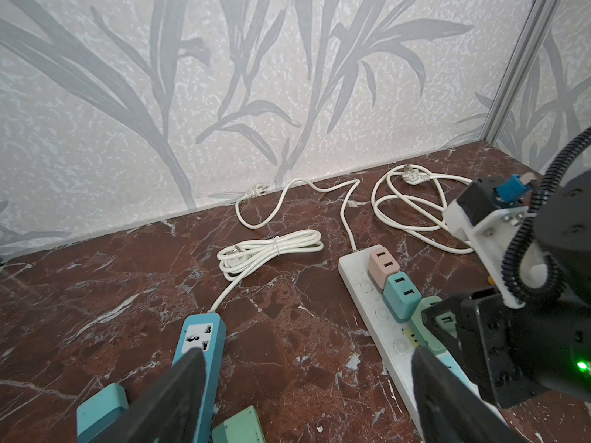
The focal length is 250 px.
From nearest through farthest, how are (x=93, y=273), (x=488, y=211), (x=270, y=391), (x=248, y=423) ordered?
1. (x=488, y=211)
2. (x=248, y=423)
3. (x=270, y=391)
4. (x=93, y=273)

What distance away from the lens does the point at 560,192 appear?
11.7cm

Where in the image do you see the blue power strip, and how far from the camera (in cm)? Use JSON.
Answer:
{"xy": [200, 337], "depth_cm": 32.9}

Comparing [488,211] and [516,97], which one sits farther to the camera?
[516,97]

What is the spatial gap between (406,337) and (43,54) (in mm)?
621

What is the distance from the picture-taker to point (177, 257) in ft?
1.540

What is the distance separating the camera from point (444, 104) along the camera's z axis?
0.601 metres

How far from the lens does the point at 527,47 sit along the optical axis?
1.750 feet

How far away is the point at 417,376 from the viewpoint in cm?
8.8

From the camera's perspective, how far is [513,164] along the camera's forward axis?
567mm

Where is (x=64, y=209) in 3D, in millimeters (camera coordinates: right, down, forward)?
(-458, -22, 520)

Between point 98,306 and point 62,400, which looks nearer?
point 62,400

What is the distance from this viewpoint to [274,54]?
1.477 ft

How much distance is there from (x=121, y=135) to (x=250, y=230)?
27.9cm

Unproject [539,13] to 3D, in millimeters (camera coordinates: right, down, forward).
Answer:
(520, -415, 500)

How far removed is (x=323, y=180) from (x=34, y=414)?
562mm

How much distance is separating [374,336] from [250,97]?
0.440 m

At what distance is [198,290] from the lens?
0.416 m
